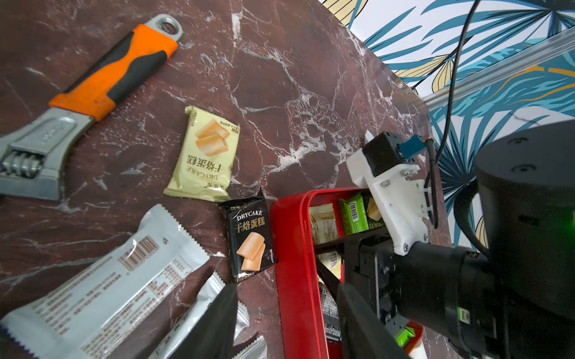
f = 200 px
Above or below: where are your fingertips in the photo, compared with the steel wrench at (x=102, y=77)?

Below.

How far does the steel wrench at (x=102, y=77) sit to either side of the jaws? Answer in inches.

Left by 5.2 inches.

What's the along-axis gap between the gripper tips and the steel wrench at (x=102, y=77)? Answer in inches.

Approximately 3.8 inches.

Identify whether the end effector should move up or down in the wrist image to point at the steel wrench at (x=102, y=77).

Up.

